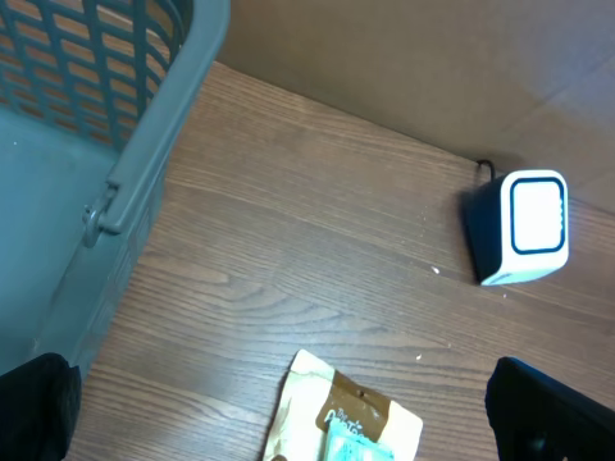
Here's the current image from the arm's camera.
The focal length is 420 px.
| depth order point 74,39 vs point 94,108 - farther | point 94,108 |
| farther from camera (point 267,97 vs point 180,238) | point 267,97 |
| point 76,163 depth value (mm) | 415 |
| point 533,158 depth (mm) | 556 |
